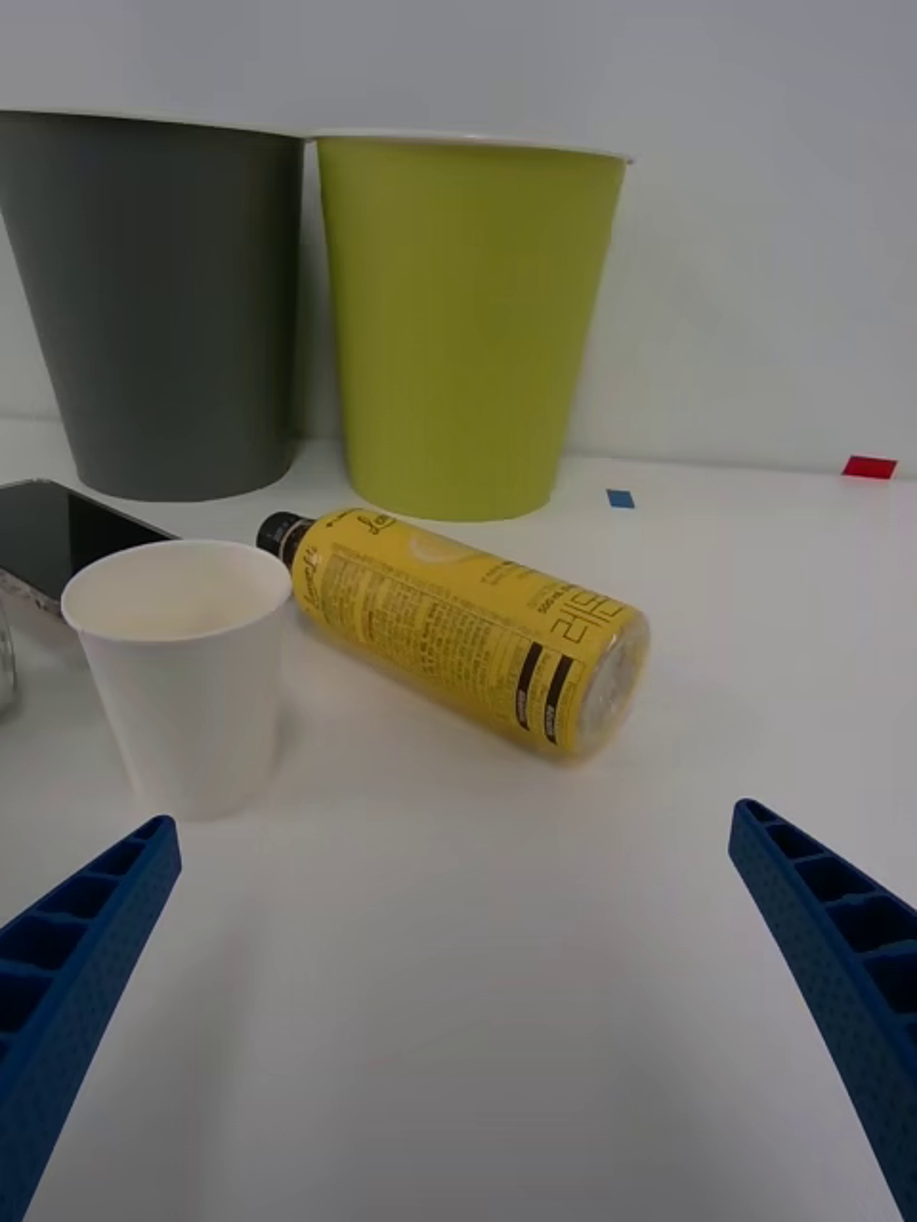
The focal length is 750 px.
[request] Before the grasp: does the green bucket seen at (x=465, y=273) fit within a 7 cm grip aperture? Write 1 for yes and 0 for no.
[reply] 0
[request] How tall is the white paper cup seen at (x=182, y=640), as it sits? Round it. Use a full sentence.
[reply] As it sits, the white paper cup seen at (x=182, y=640) is 8 cm tall.
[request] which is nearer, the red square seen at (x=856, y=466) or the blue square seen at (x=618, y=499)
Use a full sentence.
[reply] In the depth comparison of the red square seen at (x=856, y=466) and the blue square seen at (x=618, y=499), the closer one is the blue square.
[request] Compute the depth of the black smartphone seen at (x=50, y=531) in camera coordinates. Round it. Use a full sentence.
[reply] The black smartphone seen at (x=50, y=531) is at a depth of 38 cm.
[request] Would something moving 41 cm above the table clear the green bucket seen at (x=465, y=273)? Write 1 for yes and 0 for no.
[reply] 1
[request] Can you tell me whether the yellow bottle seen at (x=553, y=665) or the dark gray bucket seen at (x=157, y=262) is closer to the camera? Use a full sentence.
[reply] Measured from the camera, the closer of the yellow bottle seen at (x=553, y=665) and the dark gray bucket seen at (x=157, y=262) is the yellow bottle.
